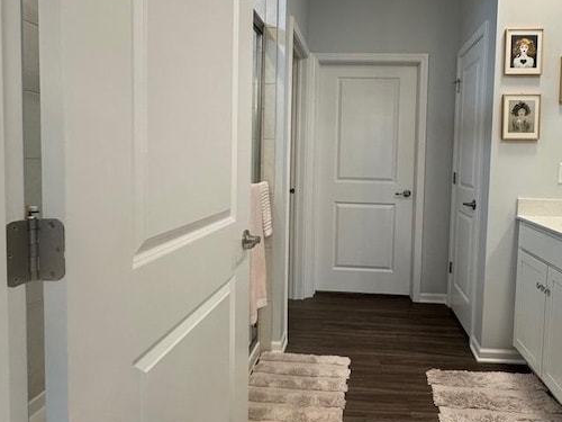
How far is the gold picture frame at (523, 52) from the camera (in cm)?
241.6
